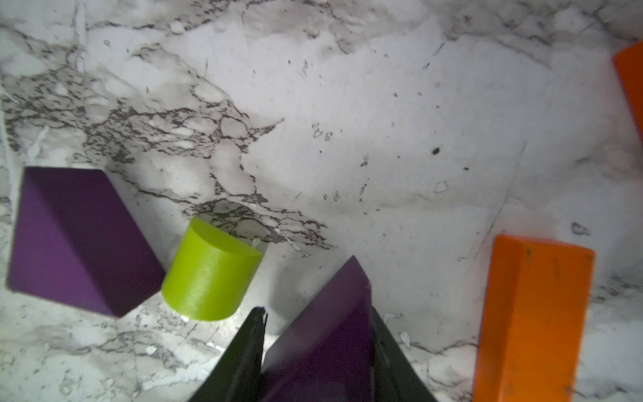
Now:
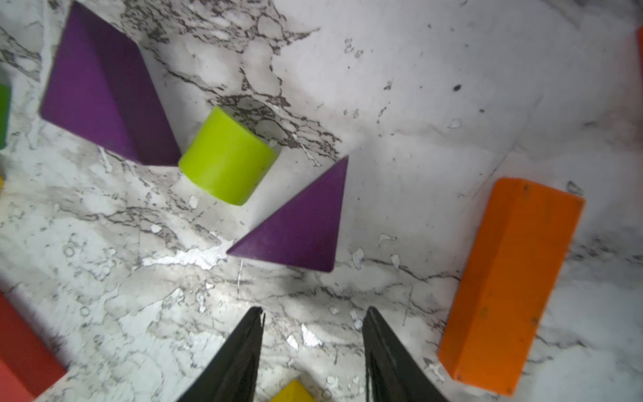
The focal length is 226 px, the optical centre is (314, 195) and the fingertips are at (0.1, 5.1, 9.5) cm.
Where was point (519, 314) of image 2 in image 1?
[548, 384]
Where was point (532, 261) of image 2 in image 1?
[552, 326]
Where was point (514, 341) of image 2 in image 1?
out of view
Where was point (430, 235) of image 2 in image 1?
[436, 305]
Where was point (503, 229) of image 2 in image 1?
[513, 297]
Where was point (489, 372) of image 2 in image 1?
out of view
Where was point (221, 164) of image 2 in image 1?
[203, 287]
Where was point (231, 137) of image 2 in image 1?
[210, 259]
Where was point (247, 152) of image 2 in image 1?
[229, 268]
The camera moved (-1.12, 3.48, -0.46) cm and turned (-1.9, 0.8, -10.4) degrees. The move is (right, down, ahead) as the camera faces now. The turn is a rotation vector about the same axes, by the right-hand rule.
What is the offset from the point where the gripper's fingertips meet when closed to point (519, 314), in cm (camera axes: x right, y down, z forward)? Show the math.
In image 1: (548, 384)
Lens distortion: small
Corrected for the turn = (548, 384) rotated by (1.9, -0.8, 10.4) degrees = (499, 406)
Parallax in y = 406 − 314 = 92 px
Pixels from centre = 406 − 195 = 211 px
Depth = (focal length × move down − pixels from centre × move ahead) / parallax = (226 × 3.48 − 211 × (-0.46)) / 92 = (786.48 − (-97.06)) / 92 = 883.54 / 92 = 9.6 cm
Right of the camera ≈ 8.8 cm
Down from the camera ≈ 4.7 cm
From the fingertips = (right, down, depth) − fingertips = (8.8, 4.7, 9.6) − (0.1, 5.1, 9.5) = (8.7, -0.4, 0.1) cm
Between the fingers? no
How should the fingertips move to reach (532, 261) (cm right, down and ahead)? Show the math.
In image 1: (552, 326)
Lens distortion: small
Corrected for the turn = (552, 326) rotated by (1.9, -0.8, 10.4) degrees = (515, 353)
Parallax in y = 353 − 261 = 92 px
Pixels from centre = 353 − 195 = 158 px
Depth = (focal length × move down − pixels from centre × move ahead) / parallax = (226 × 3.48 − 158 × (-0.46)) / 92 = (786.48 − (-72.68)) / 92 = 859.16 / 92 = 9.3 cm
Right of the camera ≈ 9.1 cm
Down from the camera ≈ 2.5 cm
From the fingertips = (right, down, depth) − fingertips = (9.1, 2.5, 9.3) − (0.1, 5.1, 9.5) = (9.0, -2.6, -0.2) cm
Between the fingers? no
